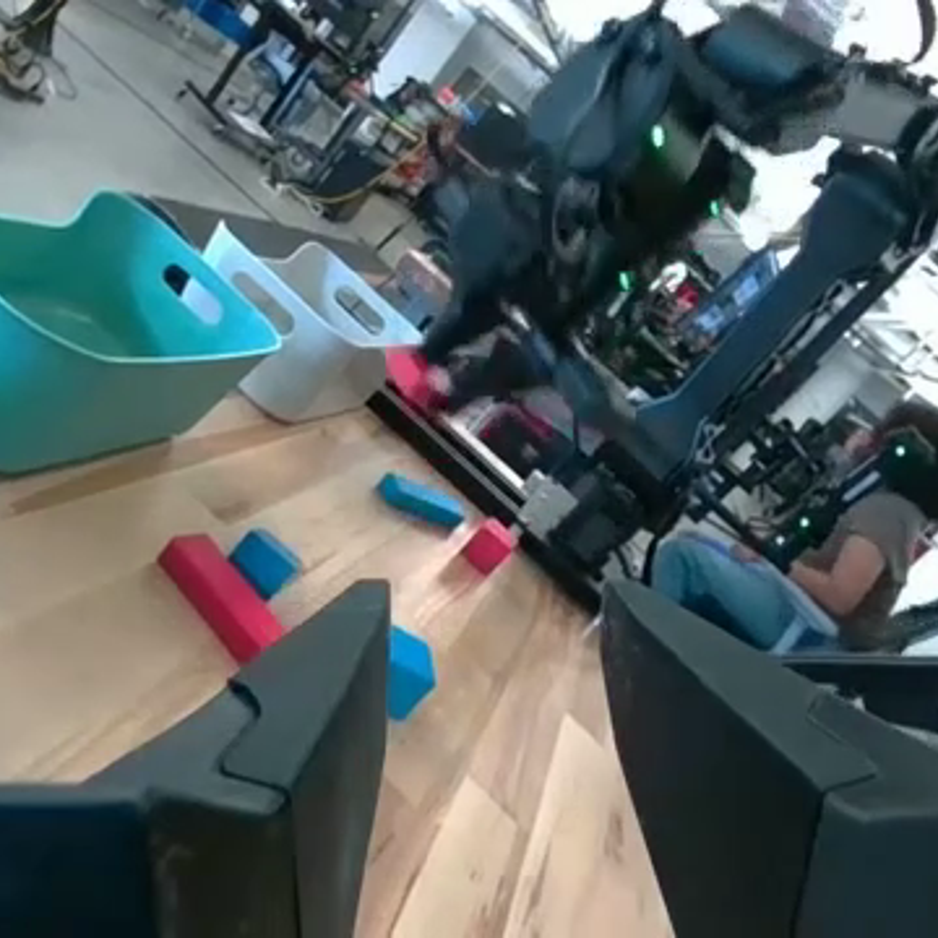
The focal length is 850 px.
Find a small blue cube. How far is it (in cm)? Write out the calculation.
Location: (412, 678)
Endpoints: (409, 716), (412, 637)
Apparent size = √((412 − 409)² + (716 − 637)²) = 79 px
True size ≈ 3.8 cm
Depth = focal length × true size / apparent size = 850 × 3.8 / 79 = 40.9 cm
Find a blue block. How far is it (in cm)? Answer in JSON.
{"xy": [423, 504], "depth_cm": 63.7}
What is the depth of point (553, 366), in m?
0.520
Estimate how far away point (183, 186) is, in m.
4.311
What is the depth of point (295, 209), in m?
5.338
